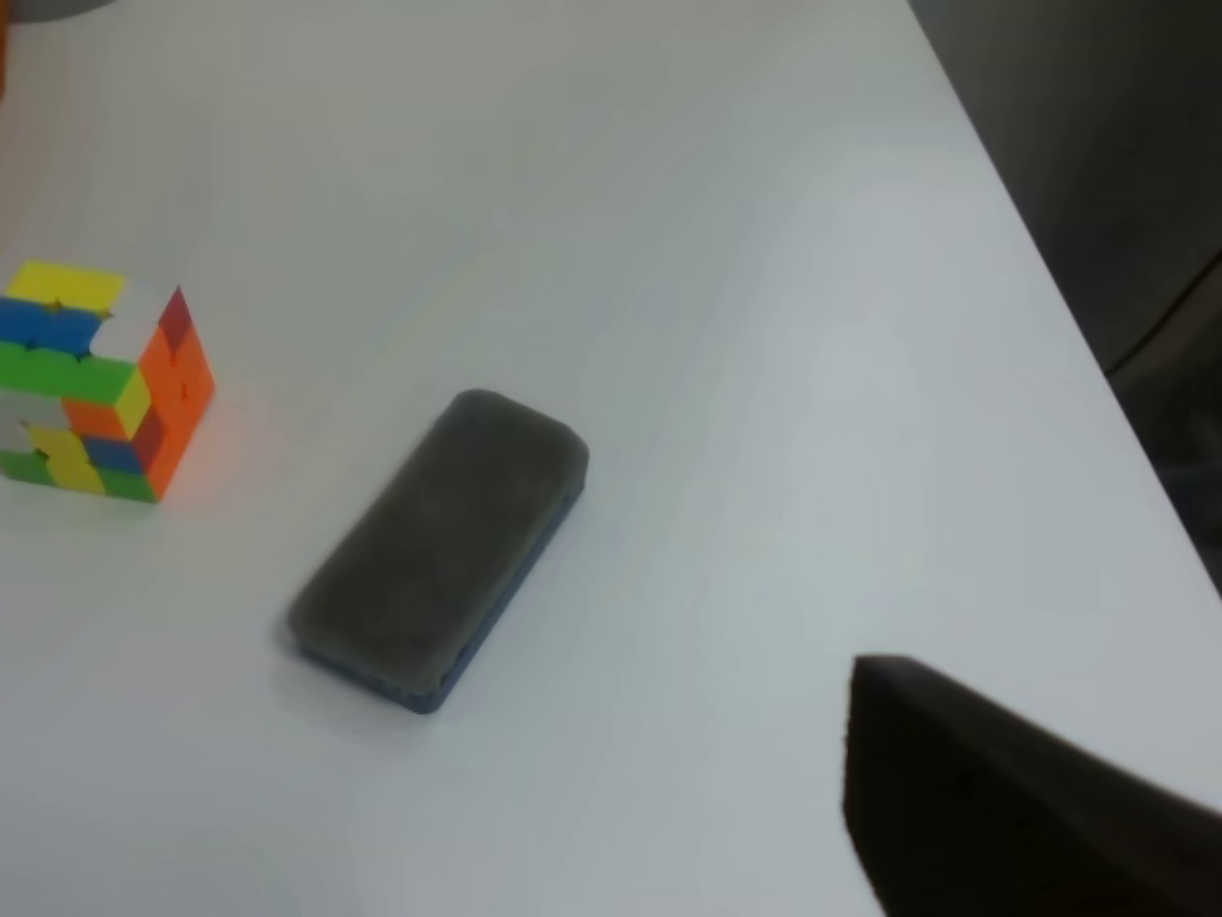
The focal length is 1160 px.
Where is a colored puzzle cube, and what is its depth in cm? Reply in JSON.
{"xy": [105, 383], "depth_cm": 35.8}
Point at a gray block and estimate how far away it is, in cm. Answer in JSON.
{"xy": [442, 545], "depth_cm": 37.8}
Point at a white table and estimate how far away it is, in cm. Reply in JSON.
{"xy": [688, 251], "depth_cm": 50.0}
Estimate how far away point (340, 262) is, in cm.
48.0
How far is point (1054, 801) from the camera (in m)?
0.09
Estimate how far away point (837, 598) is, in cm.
40.6
